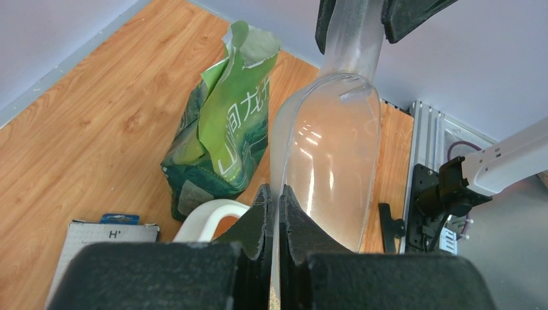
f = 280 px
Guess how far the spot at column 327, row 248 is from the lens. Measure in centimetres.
Close to 7.5 centimetres.
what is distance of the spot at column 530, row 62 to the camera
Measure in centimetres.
60.0 centimetres from the camera.
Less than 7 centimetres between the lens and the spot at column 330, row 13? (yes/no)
No.
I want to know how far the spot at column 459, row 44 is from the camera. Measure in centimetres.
Roughly 61.9 centimetres.
